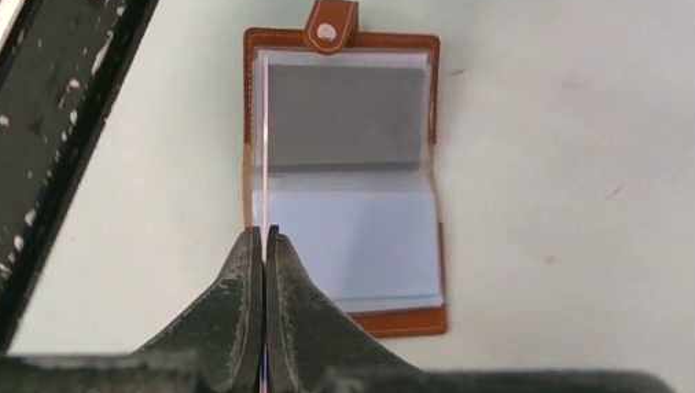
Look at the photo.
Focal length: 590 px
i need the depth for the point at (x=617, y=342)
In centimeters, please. 34.1 cm
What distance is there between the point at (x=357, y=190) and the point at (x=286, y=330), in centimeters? 22.1 cm
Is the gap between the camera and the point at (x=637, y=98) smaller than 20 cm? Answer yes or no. no
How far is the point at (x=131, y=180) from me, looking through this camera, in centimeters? 28.4 cm
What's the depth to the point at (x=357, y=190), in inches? 12.0 in
